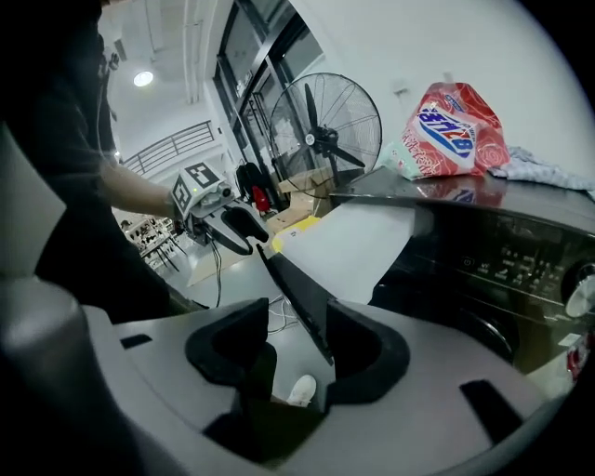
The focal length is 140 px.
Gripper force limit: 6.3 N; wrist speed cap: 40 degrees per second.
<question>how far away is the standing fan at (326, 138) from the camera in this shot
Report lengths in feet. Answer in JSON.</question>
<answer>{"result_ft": 2.4}</answer>
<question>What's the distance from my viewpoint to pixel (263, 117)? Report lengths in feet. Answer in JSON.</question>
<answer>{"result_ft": 6.5}</answer>
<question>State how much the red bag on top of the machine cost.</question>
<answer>Can't tell from a photo.</answer>
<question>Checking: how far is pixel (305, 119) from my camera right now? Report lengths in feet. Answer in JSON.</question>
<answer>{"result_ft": 4.7}</answer>
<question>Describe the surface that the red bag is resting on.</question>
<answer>It rests on the dark, shiny top of an appliance with a control panel and a knob.</answer>
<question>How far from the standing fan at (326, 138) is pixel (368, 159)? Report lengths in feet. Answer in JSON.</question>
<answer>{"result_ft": 0.9}</answer>
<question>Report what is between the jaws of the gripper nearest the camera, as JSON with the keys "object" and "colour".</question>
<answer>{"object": "thin flat strip or panel", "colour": "black"}</answer>
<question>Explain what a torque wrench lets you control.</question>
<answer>A torque wrench lets you control how tightly a bolt or nut is turned.</answer>
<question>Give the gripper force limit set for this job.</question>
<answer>The gripper force limit is 6.3 N.</answer>
